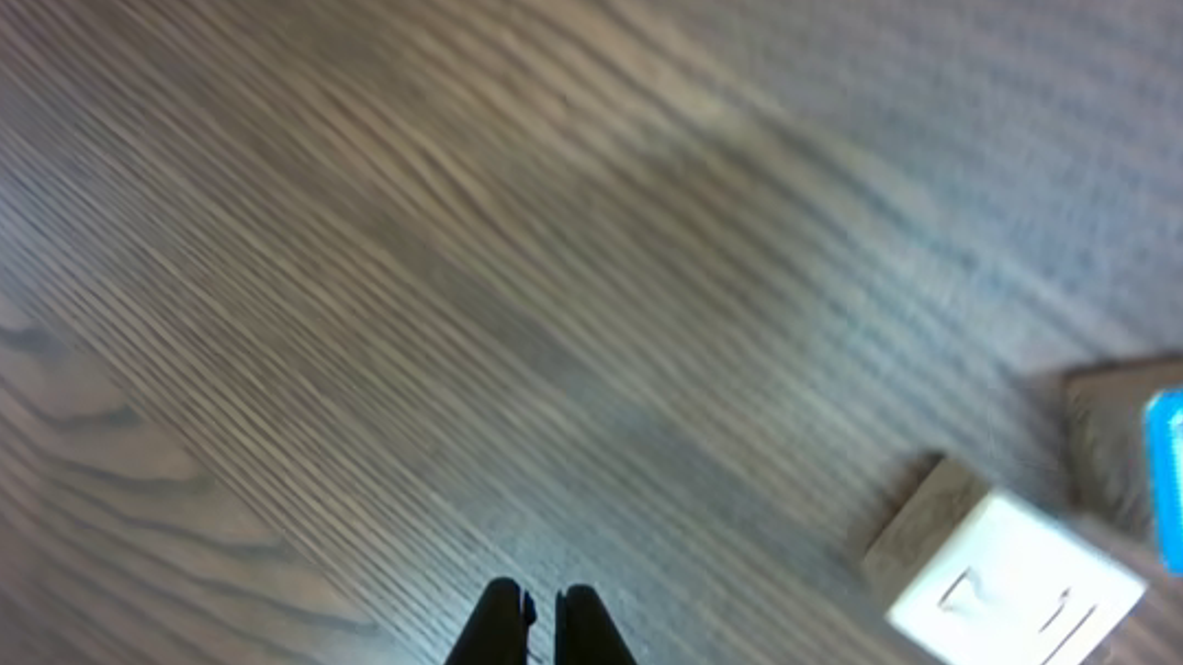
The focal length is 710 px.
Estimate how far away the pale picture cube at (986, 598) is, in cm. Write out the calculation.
Real size ≈ 3.1 cm
Edges: (943, 659), (1045, 516)
Size in the image = √((1045 - 943)² + (659 - 516)²) = 176 px
Distance = focal length · real size / size in the image = 710 · 3.1 / 176 = 12.5 cm
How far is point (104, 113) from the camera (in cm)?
19.6
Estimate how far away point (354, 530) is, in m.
0.188
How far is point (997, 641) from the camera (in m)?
0.125
